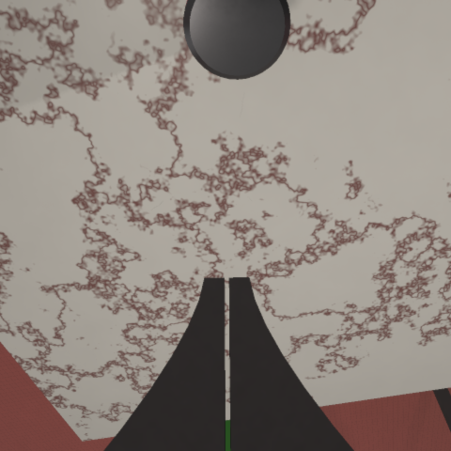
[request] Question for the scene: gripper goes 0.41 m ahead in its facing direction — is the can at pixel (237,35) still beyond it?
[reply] No.
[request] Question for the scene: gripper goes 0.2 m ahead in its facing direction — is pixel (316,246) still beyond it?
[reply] Yes.
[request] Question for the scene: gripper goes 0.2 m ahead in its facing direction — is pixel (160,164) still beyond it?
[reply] Yes.
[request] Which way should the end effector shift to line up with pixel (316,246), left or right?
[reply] right
